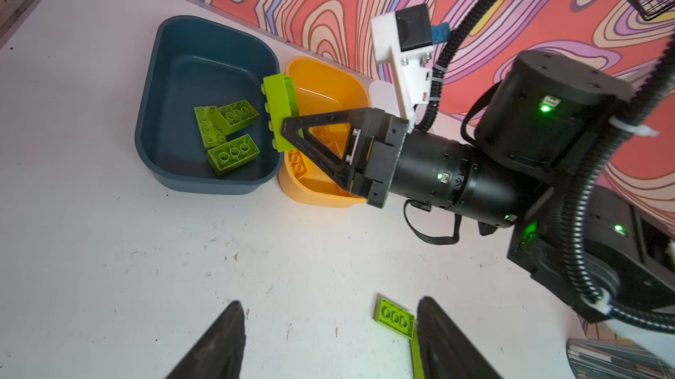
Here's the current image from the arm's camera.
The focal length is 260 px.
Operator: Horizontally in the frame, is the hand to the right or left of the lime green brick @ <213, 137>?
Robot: right
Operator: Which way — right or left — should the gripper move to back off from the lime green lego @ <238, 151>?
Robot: right
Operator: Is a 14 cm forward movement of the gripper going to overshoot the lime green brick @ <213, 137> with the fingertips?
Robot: no
